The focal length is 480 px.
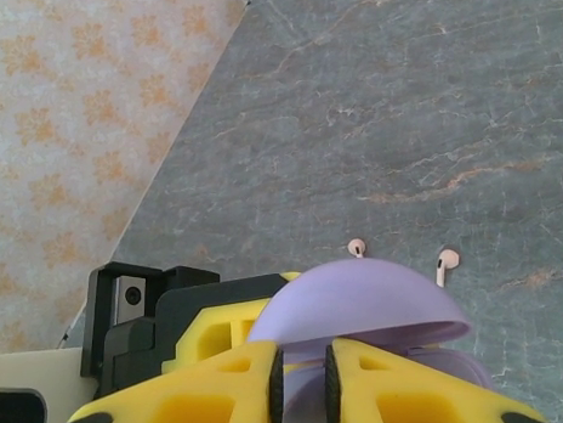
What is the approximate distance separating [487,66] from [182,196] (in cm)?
41.7

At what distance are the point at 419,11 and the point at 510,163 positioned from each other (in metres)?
0.24

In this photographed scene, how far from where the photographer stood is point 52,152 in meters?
0.69

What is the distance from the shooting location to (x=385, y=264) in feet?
0.31

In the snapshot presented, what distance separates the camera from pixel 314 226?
0.51 metres

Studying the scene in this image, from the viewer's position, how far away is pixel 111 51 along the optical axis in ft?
2.32

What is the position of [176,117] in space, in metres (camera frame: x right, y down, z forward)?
(-0.179, -0.162, 0.812)

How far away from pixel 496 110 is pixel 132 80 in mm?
547

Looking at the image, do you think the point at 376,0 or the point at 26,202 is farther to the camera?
the point at 26,202

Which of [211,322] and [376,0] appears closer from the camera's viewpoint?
[211,322]

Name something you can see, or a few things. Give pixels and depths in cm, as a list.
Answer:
- lid [359, 302]: 9.0 cm

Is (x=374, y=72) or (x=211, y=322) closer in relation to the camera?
(x=211, y=322)

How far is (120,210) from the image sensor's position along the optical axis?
78.1 cm

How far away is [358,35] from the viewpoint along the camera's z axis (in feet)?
1.93

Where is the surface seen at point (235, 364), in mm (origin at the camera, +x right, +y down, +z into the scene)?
(-8, 26, 82)

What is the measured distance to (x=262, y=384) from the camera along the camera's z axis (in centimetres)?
7.3

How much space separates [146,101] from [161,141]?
73 millimetres

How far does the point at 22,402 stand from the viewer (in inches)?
4.39
